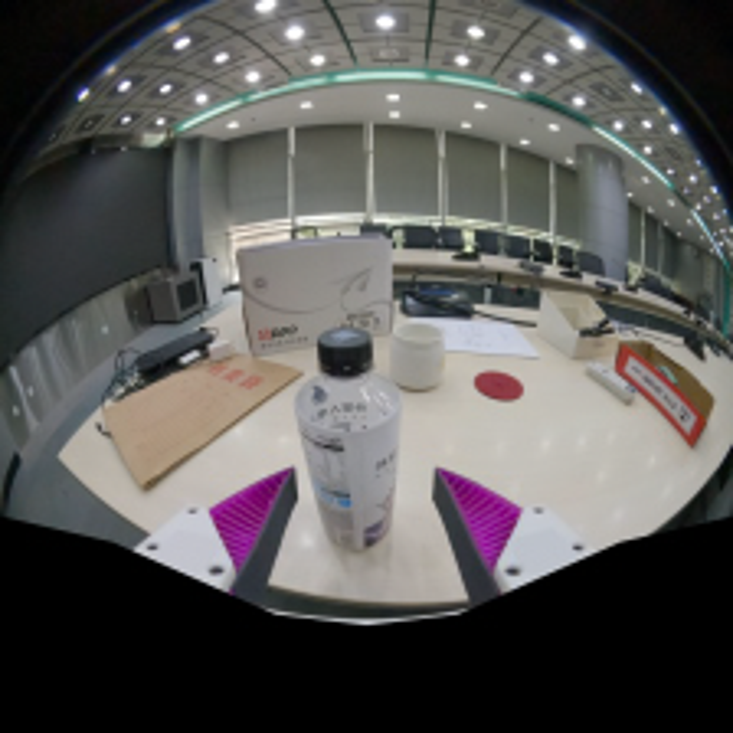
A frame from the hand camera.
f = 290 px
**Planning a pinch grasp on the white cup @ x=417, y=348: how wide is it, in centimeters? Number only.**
8.0

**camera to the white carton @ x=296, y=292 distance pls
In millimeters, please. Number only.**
534

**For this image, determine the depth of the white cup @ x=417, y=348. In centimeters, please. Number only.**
41.6

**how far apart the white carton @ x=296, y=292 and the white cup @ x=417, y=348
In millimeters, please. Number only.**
269

